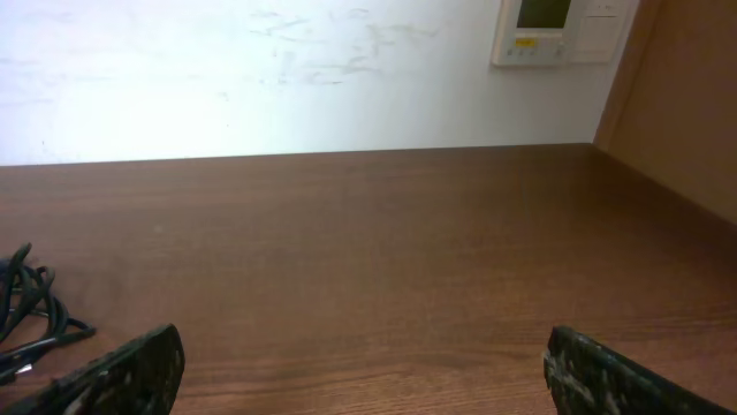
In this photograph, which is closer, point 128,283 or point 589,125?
point 128,283

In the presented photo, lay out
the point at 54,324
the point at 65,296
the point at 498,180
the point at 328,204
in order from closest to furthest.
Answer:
the point at 54,324
the point at 65,296
the point at 328,204
the point at 498,180

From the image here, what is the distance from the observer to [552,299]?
356mm

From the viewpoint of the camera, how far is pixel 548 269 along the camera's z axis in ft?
1.292

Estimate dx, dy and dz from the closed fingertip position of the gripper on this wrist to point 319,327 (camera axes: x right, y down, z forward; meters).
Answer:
(-0.038, 0.068, 0.222)

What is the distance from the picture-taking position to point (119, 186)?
0.515 metres

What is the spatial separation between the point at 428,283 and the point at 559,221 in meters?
0.222

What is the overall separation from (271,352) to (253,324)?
0.113 feet

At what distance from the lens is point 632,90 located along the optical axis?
25.49 inches

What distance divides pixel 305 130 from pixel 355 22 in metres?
0.181

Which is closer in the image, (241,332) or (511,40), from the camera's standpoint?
(241,332)

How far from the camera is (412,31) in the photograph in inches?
22.18

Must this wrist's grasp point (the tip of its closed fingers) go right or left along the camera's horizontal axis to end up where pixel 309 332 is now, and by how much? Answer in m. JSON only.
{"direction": "left", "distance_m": 0.046}

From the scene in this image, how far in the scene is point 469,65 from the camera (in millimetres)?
607

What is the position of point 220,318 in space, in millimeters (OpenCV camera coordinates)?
(-125, 97, 321)

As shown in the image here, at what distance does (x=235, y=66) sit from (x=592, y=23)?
57.1 cm

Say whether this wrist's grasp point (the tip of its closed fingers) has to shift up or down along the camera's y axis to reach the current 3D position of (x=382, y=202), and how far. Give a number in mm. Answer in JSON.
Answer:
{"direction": "up", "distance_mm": 40}

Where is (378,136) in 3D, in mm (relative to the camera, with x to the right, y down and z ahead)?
(23, -119, 642)

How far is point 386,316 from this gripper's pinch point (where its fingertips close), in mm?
244

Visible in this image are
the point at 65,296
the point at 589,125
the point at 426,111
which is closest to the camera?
the point at 65,296

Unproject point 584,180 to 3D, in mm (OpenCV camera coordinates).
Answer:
(345, -41, 584)

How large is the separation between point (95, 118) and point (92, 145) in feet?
0.152

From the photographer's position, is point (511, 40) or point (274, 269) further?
point (511, 40)

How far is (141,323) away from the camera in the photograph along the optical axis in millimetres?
313

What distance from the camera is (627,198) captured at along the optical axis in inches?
21.11

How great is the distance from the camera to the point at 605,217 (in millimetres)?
490

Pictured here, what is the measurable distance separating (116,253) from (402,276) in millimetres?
300
